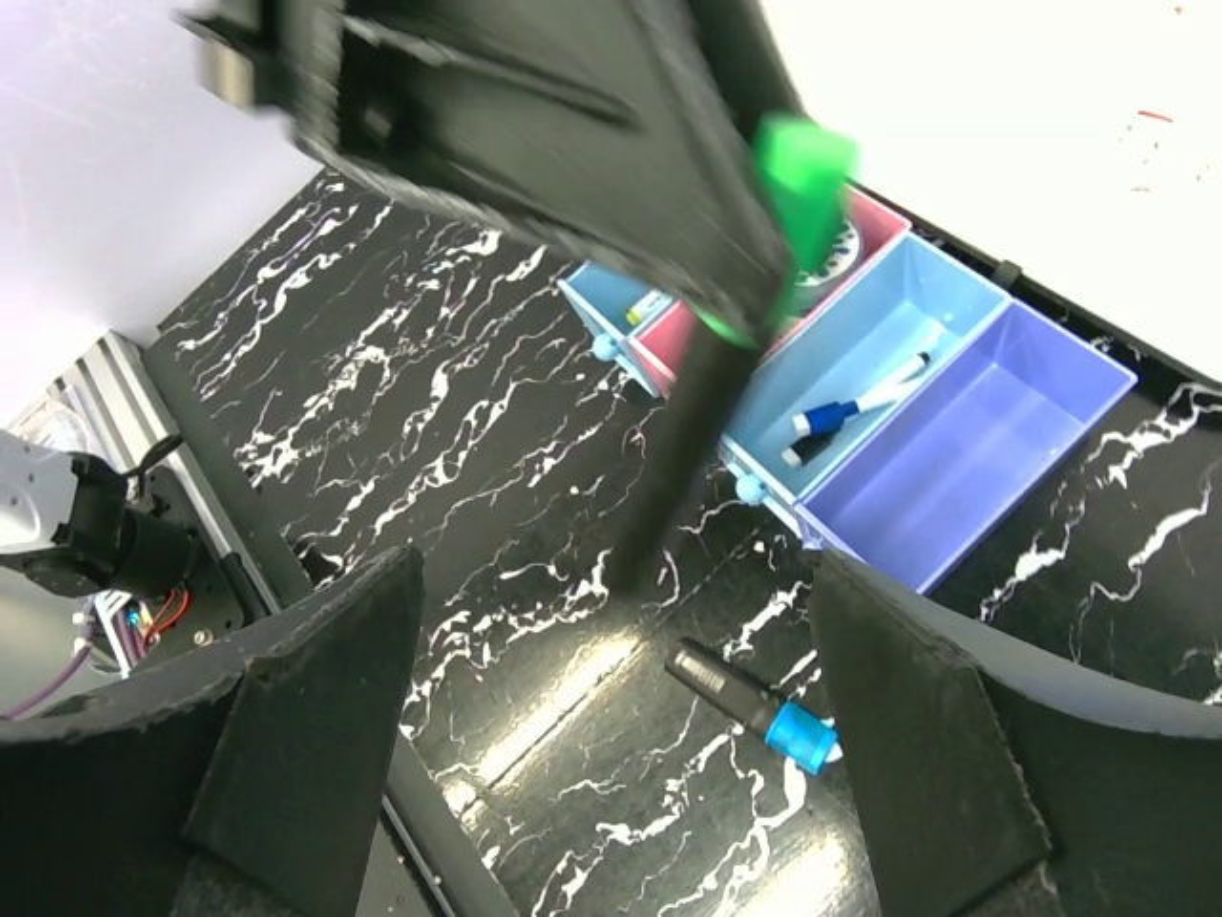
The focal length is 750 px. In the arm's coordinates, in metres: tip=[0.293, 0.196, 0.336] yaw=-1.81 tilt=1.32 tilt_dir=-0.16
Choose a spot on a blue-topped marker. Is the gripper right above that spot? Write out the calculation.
Blue-topped marker: at (778, 721)
Going straight down, the gripper lands at: (782, 724)
Gap right in the image ≈ -0.001 m
Gap up in the image ≈ 0.002 m
Image right, in the arm's axes = (cos(yaw), sin(yaw)) = (cos(-1.81), sin(-1.81)) = (-0.237, -0.972)
Image up, in the arm's axes = (-sin(yaw), cos(yaw)) = (0.972, -0.237)
Move = gap right × image right + gap up × image up = -0.001 × (-0.237, -0.972) + 0.002 × (0.972, -0.237) = (0.002, 0.000) m
Goal = tip + move = (0.293, 0.196) + (0.002, 0.000) = (0.295, 0.196) m
Distance to move = √(0.002² + 0.000²) = 0.002 m
Lined up (within 0.02 m)? 0.002 < 0.02, so yes
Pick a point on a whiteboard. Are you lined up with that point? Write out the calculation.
Whiteboard: at (995, 119)
Going straight down, the gripper lands at: (782, 724)
Gap right in the image ≈ 0.170 m
Gap up in the image ≈ 0.335 m
Image right, in the arm's axes = (cos(yaw), sin(yaw)) = (cos(-1.81), sin(-1.81)) = (-0.237, -0.972)
Image up, in the arm's axes = (-sin(yaw), cos(yaw)) = (0.972, -0.237)
Move = gap right × image right + gap up × image up = 0.170 × (-0.237, -0.972) + 0.335 × (0.972, -0.237) = (0.285, -0.245) m
Goal = tip + move = (0.293, 0.196) + (0.285, -0.245) = (0.578, -0.049) m
Distance to move = √(0.285² + (-0.245)²) = 0.376 m
Lined up (within 0.02 m)? 0.376 ≥ 0.02, so no
